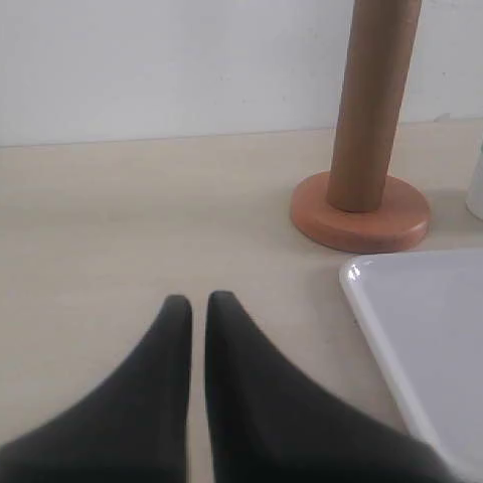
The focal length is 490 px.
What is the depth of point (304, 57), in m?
0.63
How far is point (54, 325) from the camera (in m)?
0.38
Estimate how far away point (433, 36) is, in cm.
62.0
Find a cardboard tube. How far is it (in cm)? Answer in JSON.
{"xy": [384, 24], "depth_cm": 38.2}
